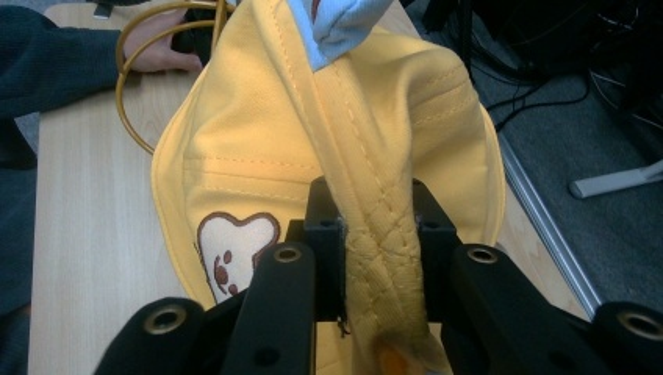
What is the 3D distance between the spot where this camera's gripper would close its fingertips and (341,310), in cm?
3.9

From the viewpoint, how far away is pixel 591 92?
5.387 ft

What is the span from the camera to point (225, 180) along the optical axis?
0.12 meters

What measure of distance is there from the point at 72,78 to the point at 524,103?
1.64m

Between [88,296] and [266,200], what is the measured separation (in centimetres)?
34.1

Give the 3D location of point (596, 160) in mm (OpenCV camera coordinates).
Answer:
(1134, -115, 1440)

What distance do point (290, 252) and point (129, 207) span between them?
39.4 cm

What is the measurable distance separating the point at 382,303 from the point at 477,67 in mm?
1733

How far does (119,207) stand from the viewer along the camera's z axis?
39.4 cm

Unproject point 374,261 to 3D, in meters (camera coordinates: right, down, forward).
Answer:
(0.010, 0.018, 0.081)

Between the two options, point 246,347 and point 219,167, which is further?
point 219,167

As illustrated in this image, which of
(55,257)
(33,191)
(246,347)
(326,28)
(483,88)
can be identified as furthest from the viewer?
(483,88)

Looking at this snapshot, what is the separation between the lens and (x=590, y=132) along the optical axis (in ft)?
4.96

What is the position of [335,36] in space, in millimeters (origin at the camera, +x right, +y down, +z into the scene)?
(1, -36, 82)

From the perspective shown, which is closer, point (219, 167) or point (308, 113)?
point (308, 113)

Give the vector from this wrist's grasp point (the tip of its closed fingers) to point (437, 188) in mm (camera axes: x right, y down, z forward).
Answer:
(42, -6, 52)

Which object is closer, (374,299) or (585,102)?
(374,299)

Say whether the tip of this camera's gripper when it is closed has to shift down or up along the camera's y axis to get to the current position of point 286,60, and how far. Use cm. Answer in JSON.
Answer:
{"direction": "up", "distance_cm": 3.9}

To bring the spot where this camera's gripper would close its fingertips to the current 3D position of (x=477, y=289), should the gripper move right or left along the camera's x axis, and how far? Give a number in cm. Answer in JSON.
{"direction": "right", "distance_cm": 1.8}

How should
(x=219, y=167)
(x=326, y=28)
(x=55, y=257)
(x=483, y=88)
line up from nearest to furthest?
(x=326, y=28) < (x=219, y=167) < (x=55, y=257) < (x=483, y=88)

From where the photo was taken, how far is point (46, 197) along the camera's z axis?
1.258ft

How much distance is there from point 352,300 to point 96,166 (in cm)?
44.0

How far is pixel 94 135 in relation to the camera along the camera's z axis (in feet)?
1.40

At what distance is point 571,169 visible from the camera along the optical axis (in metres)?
1.39

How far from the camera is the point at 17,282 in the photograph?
376 millimetres

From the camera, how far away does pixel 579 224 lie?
1.27 m

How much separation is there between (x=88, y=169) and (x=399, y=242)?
45.0cm
